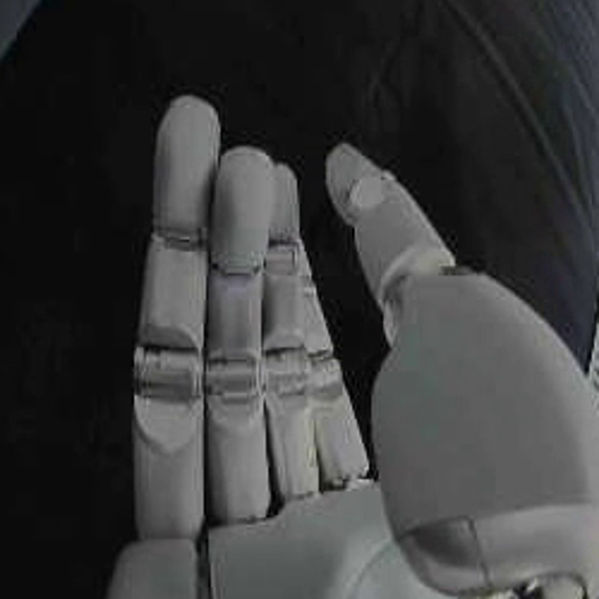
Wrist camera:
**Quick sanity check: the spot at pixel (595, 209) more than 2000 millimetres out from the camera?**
No

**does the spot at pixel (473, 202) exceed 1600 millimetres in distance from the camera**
No

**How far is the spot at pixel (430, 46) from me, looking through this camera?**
687 millimetres

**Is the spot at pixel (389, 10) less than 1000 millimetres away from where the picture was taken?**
Yes

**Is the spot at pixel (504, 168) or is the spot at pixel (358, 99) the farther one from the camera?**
The spot at pixel (504, 168)

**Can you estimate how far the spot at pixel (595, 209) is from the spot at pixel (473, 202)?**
1037 millimetres

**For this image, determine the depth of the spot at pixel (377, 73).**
631 millimetres

